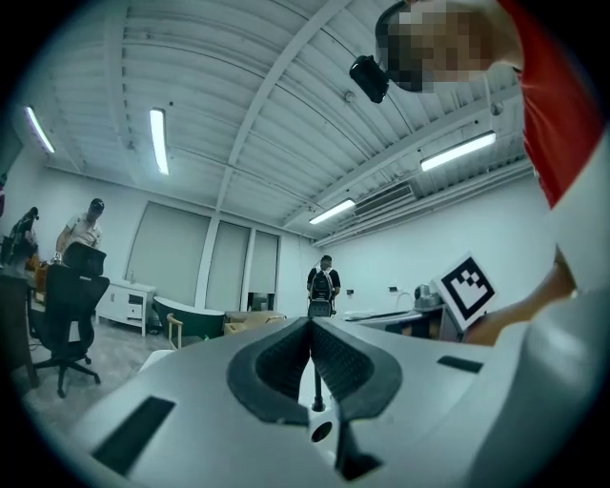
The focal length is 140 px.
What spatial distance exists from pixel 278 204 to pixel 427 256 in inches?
130.82

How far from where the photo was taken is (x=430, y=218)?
7.802ft

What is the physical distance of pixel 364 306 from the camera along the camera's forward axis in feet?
10.27

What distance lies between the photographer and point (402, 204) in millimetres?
2435

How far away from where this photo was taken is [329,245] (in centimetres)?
445.0

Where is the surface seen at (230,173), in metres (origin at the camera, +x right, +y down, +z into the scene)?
(-1.264, -1.163, 2.091)

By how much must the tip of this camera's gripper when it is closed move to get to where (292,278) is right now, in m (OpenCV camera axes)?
(-0.391, 0.907, 3.731)

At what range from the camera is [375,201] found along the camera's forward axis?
260.2 centimetres

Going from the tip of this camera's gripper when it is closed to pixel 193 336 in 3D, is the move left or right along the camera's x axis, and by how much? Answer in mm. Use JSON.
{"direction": "left", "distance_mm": 1263}

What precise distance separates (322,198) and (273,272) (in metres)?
2.24

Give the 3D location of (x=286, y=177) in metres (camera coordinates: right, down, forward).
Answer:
(-0.352, -1.177, 2.412)

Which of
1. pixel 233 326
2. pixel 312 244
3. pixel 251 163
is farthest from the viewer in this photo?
pixel 312 244

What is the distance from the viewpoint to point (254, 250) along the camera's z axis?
353.9 cm

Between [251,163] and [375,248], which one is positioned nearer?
[251,163]

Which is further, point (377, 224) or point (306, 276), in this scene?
point (306, 276)

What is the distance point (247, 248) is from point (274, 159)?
2.23 metres

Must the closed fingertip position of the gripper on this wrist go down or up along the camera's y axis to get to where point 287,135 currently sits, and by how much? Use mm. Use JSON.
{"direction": "up", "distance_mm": 1498}

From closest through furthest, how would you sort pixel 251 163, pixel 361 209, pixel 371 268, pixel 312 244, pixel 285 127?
pixel 285 127, pixel 251 163, pixel 361 209, pixel 371 268, pixel 312 244

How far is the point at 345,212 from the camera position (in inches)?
132.45

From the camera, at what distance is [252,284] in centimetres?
326.4

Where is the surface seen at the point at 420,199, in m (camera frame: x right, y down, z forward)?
(2.149, -0.828, 2.216)

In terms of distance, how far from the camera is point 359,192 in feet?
8.73

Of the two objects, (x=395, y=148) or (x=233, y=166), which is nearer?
(x=395, y=148)

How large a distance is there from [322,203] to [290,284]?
2.27 meters

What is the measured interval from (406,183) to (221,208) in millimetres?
3857

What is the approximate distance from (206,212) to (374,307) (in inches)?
175.94

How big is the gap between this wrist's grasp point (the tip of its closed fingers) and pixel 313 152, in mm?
2269
